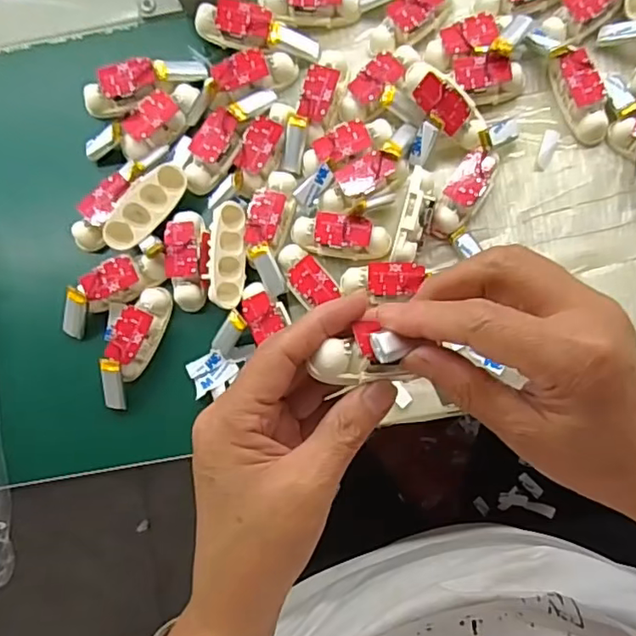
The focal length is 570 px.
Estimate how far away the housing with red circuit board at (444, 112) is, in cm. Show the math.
Edge pixels: (406, 72), (480, 140)
Real span ~ 6.3 cm
Span in pixels = sqrt((480 - 406)**2 + (140 - 72)**2) = 100 px
Distance from the camera = focal length * real span / span in pixels = 570 * 6.3 / 100 = 35.9 cm
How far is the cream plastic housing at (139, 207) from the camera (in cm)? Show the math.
Edge pixels: (179, 167), (109, 248)
Real span ~ 6.8 cm
Span in pixels = sqrt((179 - 109)**2 + (248 - 167)**2) = 107 px
Distance from the camera = focal length * real span / span in pixels = 570 * 6.8 / 107 = 36.2 cm
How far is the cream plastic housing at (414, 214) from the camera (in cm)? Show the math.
Edge pixels: (423, 168), (401, 261)
Real span ~ 6.1 cm
Span in pixels = sqrt((423 - 401)**2 + (261 - 168)**2) = 96 px
Distance from the camera = focal length * real span / span in pixels = 570 * 6.1 / 96 = 36.2 cm
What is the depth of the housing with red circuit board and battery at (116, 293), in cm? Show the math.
Edge pixels: (64, 332), (161, 263)
Real span ~ 7.9 cm
Span in pixels = sqrt((161 - 64)**2 + (332 - 263)**2) = 119 px
Distance from the camera = focal length * real span / span in pixels = 570 * 7.9 / 119 = 37.8 cm
